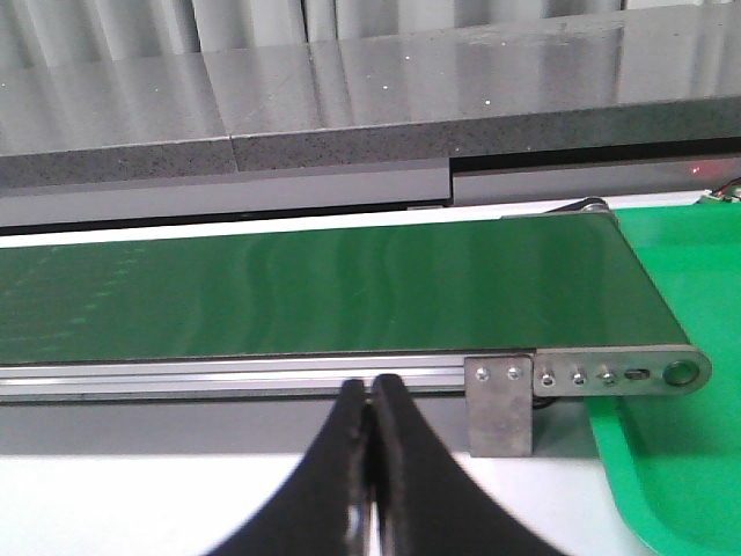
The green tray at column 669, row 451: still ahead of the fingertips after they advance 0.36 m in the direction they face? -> No.
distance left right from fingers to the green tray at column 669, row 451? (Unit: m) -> right by 0.156
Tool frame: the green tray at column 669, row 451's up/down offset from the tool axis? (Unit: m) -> down by 0.128
